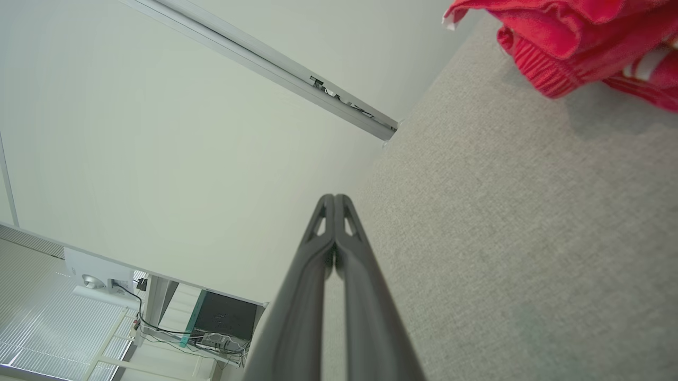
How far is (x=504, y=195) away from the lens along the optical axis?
7.14 inches

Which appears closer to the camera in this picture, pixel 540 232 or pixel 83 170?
pixel 540 232

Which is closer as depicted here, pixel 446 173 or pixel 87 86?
pixel 446 173

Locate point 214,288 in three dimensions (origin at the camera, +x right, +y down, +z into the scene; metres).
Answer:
(-0.563, 0.462, 1.165)

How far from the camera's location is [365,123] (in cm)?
71.0

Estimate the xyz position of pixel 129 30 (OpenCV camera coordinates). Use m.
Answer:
(-0.484, -0.362, 0.579)

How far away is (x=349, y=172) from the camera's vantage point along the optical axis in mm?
797

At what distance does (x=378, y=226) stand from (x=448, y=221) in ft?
0.360

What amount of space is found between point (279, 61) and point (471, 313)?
631 mm

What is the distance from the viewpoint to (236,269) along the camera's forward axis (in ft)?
3.551

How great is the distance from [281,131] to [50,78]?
0.618 m

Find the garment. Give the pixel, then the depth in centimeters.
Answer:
[577,42], 10.2 centimeters

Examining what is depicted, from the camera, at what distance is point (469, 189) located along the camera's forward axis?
0.695ft

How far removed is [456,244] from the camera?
201mm

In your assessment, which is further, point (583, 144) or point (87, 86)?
point (87, 86)

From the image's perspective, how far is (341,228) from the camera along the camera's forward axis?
0.263 ft

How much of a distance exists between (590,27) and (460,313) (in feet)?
0.559

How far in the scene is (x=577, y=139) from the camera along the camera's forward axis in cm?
15.4
